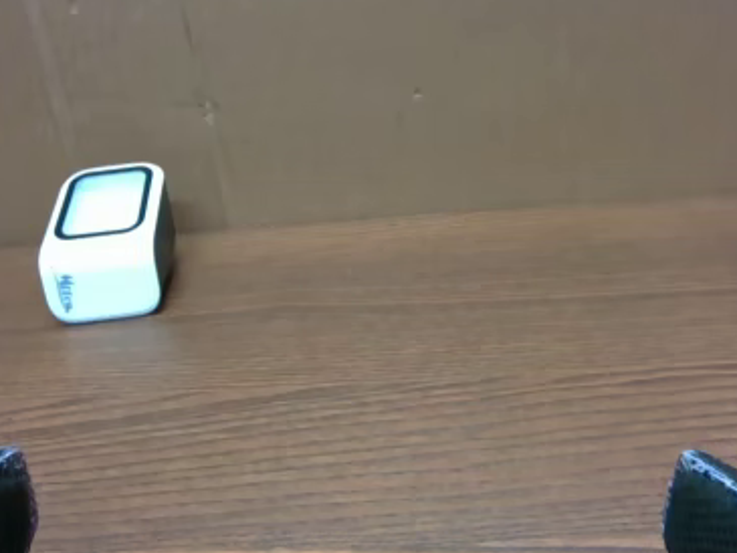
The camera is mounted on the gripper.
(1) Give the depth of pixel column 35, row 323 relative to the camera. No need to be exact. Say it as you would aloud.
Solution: Fifty-two centimetres
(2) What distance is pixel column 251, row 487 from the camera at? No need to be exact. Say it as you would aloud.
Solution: Thirty-four centimetres
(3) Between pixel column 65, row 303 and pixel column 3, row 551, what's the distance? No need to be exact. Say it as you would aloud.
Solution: Forty-five centimetres
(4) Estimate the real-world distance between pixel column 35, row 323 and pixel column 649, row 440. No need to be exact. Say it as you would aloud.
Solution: Forty-five centimetres
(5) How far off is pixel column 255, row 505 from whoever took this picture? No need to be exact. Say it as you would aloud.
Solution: Thirty-three centimetres
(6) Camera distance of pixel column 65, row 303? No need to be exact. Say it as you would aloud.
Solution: Fifty centimetres
